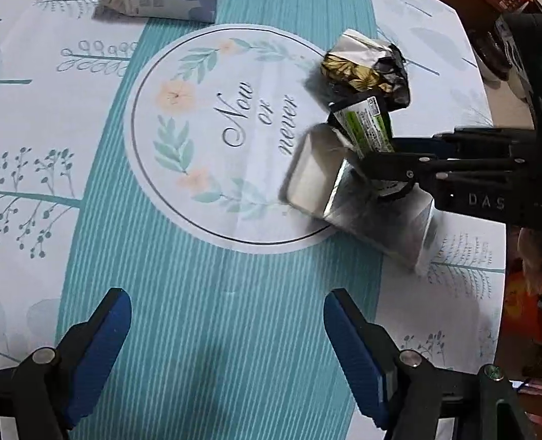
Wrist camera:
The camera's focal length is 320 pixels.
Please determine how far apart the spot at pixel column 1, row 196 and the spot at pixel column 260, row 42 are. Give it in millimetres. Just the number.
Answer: 250
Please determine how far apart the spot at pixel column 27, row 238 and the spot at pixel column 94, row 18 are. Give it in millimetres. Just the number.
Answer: 208
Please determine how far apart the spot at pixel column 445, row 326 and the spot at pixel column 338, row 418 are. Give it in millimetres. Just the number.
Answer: 123
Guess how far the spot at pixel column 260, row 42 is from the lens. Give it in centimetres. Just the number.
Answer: 24.7
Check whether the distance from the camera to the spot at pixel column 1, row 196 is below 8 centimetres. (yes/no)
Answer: No.
